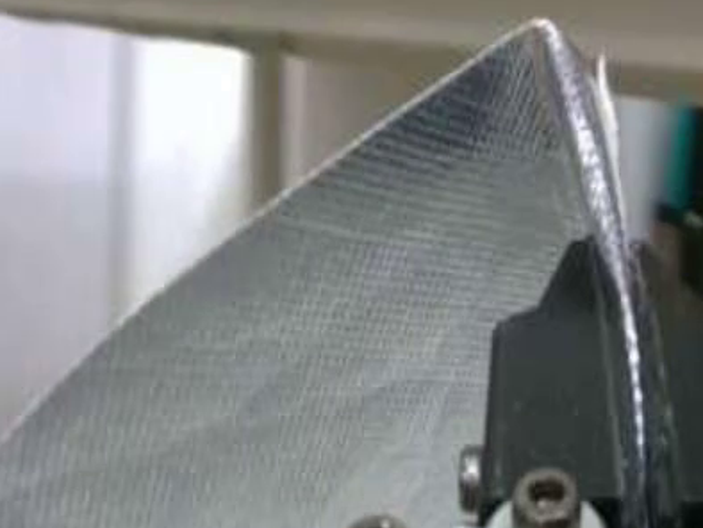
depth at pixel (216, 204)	56.3 inches
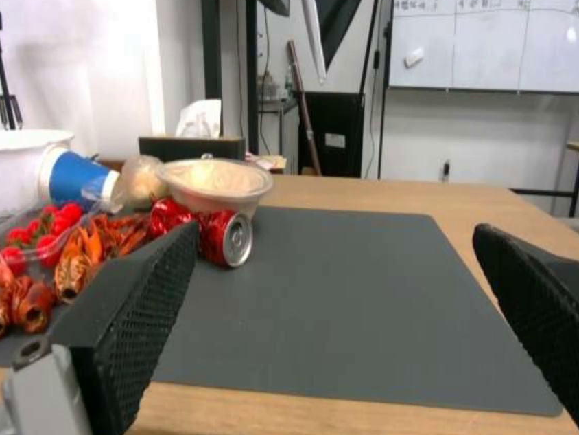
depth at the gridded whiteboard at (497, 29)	88.6 inches
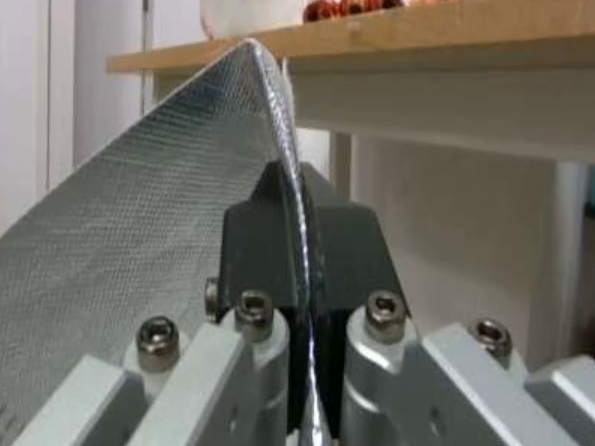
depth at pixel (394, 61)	14.7 inches
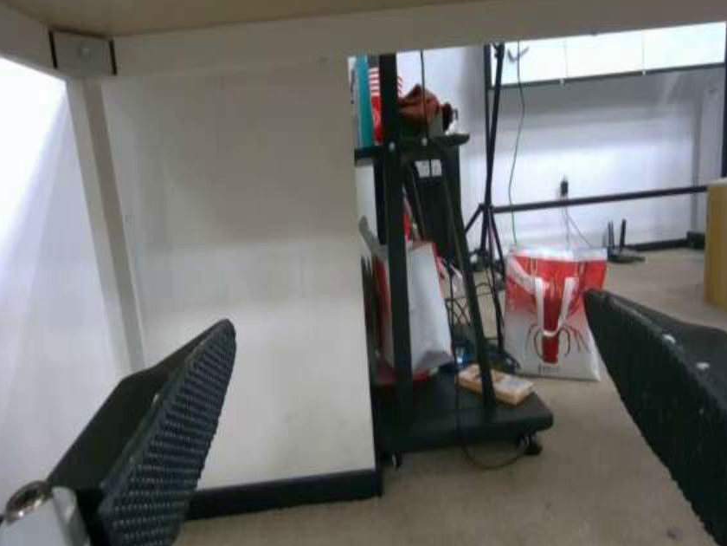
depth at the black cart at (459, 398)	42.5 inches
